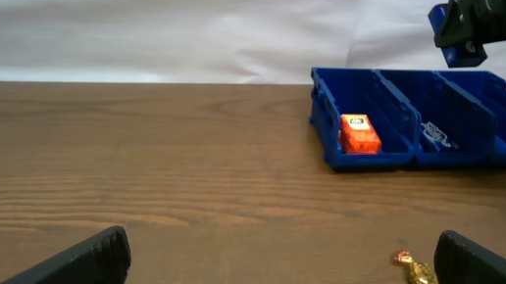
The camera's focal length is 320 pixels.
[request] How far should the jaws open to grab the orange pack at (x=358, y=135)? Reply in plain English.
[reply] Edge to edge, the orange pack at (x=358, y=135) spans 4.6 cm.
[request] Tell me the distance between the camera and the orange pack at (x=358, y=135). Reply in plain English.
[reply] From where the picture was taken, the orange pack at (x=358, y=135) is about 39.5 cm away.
